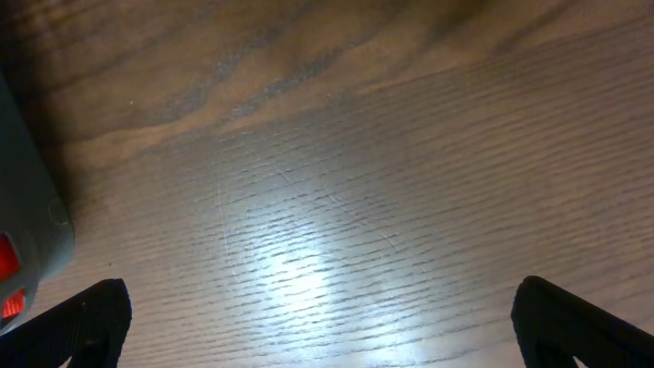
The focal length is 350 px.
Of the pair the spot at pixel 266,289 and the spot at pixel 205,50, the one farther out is the spot at pixel 266,289.
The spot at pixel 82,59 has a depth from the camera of 18.3 cm.
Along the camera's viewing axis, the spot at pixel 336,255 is 20.1 cm out.
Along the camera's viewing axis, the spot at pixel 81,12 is 17.7 cm out.
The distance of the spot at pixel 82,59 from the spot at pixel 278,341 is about 19.6 cm.
